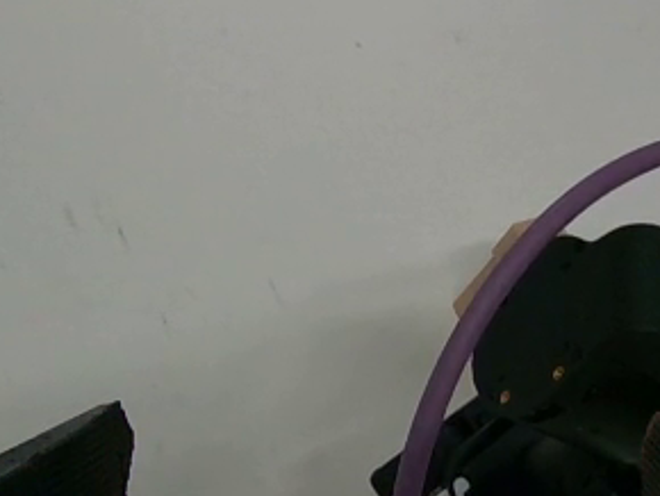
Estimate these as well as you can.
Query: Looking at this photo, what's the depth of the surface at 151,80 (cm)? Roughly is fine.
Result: ~56 cm
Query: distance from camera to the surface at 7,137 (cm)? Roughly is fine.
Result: ~51 cm
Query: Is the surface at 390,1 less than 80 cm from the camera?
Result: yes
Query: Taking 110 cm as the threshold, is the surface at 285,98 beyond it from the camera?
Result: no
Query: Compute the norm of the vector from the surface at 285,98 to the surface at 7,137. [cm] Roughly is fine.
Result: ~17 cm
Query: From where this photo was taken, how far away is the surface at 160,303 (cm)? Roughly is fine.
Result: ~48 cm
